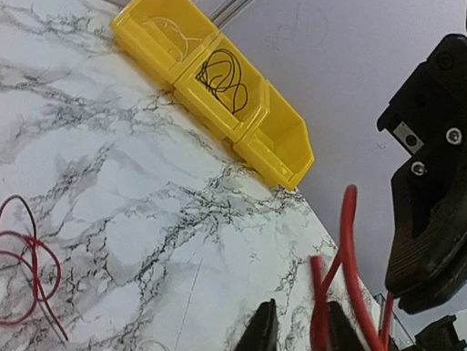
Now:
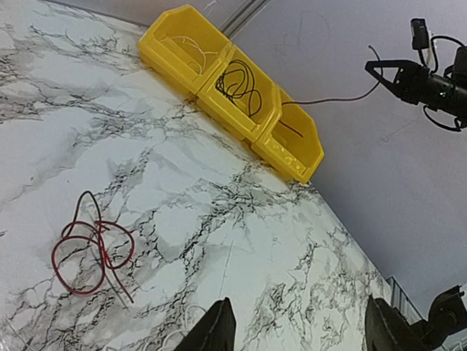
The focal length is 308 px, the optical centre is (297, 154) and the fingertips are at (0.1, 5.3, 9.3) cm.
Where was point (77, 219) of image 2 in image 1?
[8, 228]
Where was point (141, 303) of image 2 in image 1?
[82, 336]
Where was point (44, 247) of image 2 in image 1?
out of view
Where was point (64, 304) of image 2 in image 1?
out of view
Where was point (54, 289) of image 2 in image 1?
out of view
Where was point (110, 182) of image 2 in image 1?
[55, 183]
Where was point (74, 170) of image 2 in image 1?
[12, 167]
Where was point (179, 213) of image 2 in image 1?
[139, 224]
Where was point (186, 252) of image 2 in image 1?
[142, 273]
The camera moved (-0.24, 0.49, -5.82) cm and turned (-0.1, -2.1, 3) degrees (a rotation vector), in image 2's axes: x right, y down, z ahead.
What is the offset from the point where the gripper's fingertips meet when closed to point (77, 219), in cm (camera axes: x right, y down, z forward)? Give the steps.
Same point in image 1: (8, 228)
Lens distortion: too large to triangulate
Estimated depth ≈ 19.9 cm
Right of the camera ≈ -17.5 cm
Down from the camera ≈ 5.1 cm
Offset = (right, down, depth) − fingertips = (-17.5, 5.1, 19.9) − (0.1, 5.3, 9.3) = (-17.6, -0.2, 10.6) cm
Between the fingers? no
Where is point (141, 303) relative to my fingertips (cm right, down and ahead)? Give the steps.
Same point in image 1: (82, 336)
Lens distortion: too large to triangulate
Estimated depth ≈ 20.0 cm
Right of the camera ≈ -12.1 cm
Down from the camera ≈ 11.6 cm
Offset = (right, down, depth) − fingertips = (-12.1, 11.6, 20.0) − (0.1, 5.3, 9.3) = (-12.2, 6.3, 10.7) cm
Between the fingers? no
